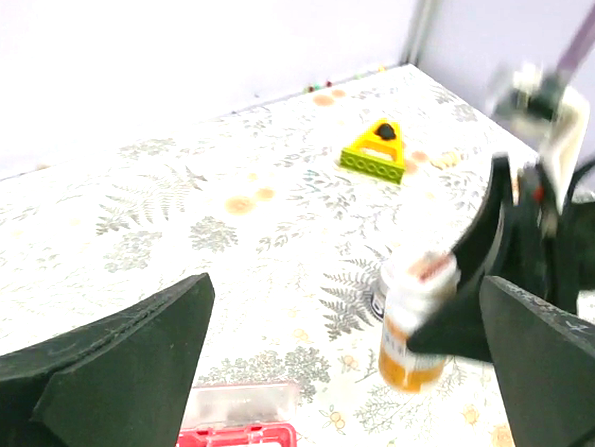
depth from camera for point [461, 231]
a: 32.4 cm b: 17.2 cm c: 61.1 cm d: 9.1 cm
c

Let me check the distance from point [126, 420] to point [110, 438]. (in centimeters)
0.7 cm

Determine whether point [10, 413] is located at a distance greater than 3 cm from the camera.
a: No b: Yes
b

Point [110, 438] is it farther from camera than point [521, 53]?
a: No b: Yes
a

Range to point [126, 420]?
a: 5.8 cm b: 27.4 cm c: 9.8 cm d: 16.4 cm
c

